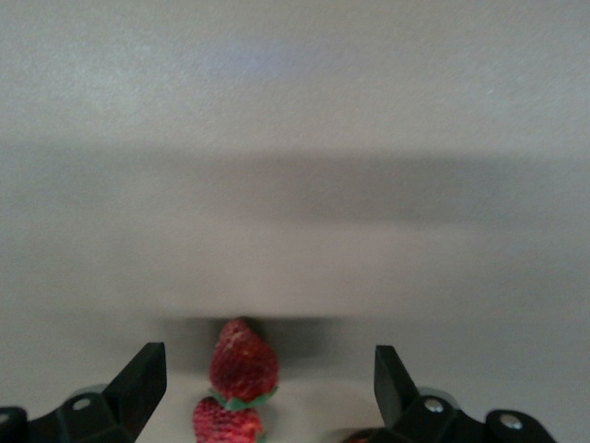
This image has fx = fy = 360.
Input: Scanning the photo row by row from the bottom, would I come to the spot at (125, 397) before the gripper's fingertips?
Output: Yes.
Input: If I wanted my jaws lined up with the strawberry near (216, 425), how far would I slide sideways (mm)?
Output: Left: 27 millimeters.
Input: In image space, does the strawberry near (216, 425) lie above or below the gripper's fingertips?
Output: Below.
